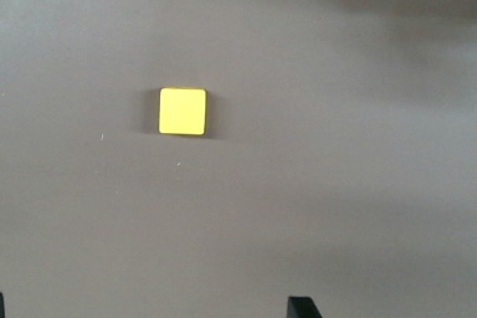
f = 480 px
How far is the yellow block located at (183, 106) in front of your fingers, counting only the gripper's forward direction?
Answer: 37 cm more.
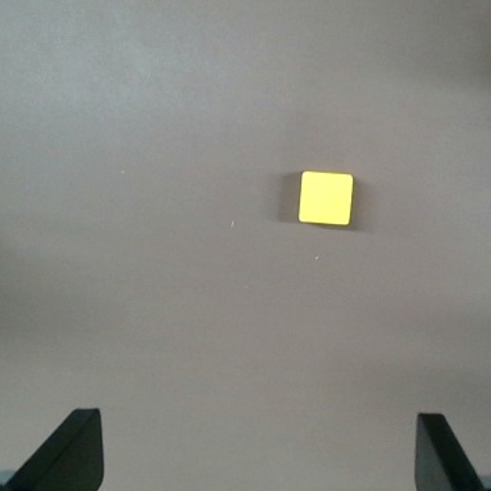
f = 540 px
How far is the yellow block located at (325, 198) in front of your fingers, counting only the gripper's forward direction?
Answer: 37 cm more.
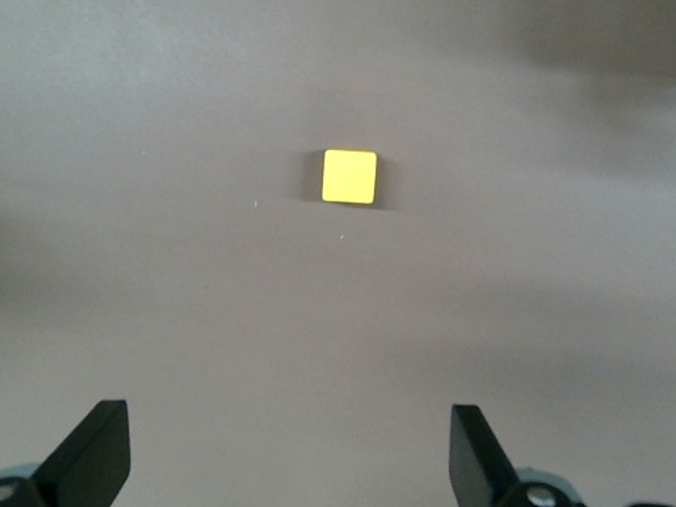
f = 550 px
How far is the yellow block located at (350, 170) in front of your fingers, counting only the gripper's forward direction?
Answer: 37 cm more.
